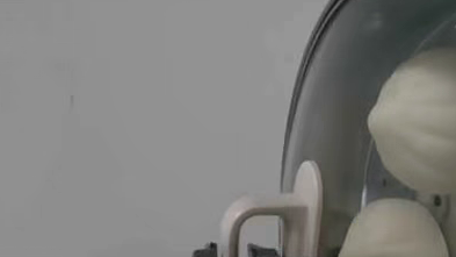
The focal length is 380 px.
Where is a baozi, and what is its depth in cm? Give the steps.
Location: (440, 113)
Edge pixels: (439, 49), (439, 192)
Apparent size = 192 - 49 = 143 px
True size ~ 7.3 cm
Distance = focal length * true size / apparent size = 380 * 7.3 / 143 = 19.4 cm
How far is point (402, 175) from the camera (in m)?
0.208
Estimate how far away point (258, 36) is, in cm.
51.0
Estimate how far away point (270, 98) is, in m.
0.512
